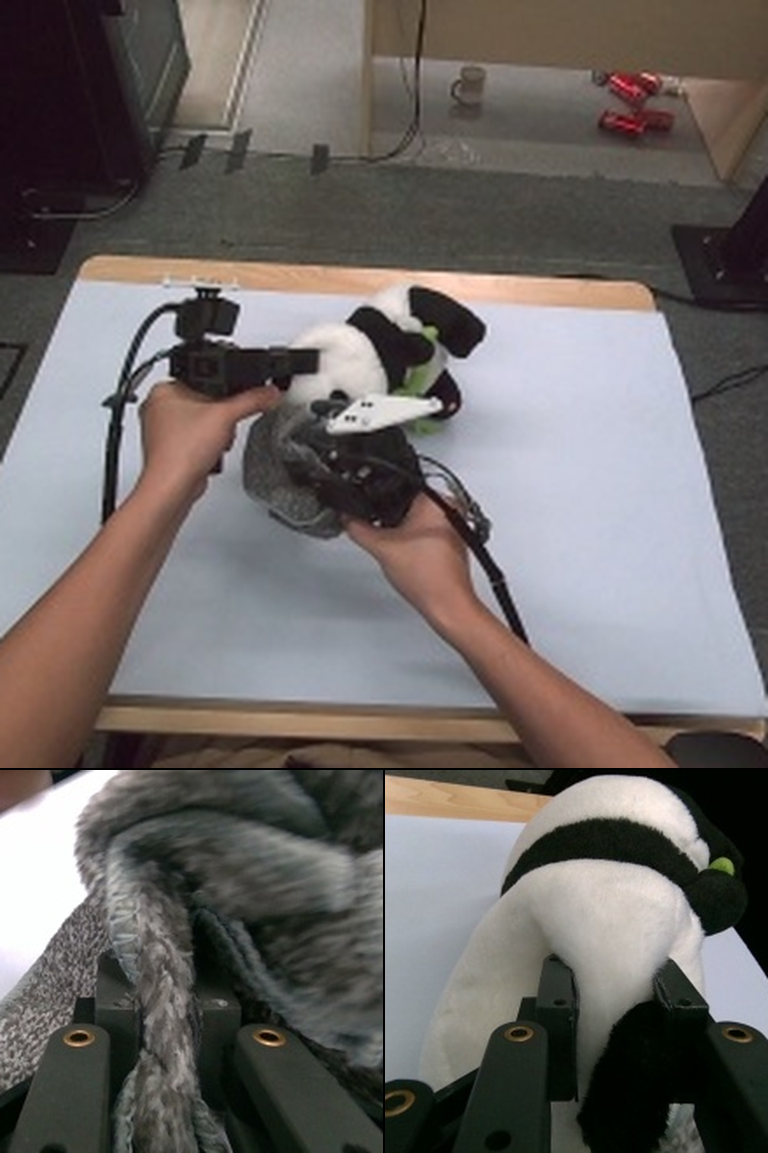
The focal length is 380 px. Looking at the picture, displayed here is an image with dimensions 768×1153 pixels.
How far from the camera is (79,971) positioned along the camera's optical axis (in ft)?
0.391

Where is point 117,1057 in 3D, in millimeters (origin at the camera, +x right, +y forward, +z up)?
(-15, 77, -20)

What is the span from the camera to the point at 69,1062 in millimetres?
62

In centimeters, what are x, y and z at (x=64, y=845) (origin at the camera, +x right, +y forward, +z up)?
(-11.3, 32.2, 10.3)

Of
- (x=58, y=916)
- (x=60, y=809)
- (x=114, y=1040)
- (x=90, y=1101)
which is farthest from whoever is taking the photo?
(x=60, y=809)

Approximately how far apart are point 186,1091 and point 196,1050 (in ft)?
0.033

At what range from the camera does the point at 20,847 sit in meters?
0.326

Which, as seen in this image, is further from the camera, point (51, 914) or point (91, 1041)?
point (51, 914)

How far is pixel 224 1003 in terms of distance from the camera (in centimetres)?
8.1

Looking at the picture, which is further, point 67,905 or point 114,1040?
point 67,905

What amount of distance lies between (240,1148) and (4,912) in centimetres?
27.1

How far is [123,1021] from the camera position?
7.6 centimetres

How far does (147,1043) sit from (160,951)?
0.76 inches

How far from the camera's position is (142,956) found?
8.2cm

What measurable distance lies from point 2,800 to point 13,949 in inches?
7.04

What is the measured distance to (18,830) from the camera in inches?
13.44

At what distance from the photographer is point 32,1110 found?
51mm

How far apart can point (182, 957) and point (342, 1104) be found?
1.55 inches

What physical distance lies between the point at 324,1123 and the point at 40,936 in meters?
0.243

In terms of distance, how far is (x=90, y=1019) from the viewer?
83 millimetres

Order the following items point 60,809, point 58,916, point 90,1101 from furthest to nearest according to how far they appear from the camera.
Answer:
point 60,809 → point 58,916 → point 90,1101

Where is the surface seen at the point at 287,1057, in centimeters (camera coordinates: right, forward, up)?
(1.6, 7.1, -1.7)
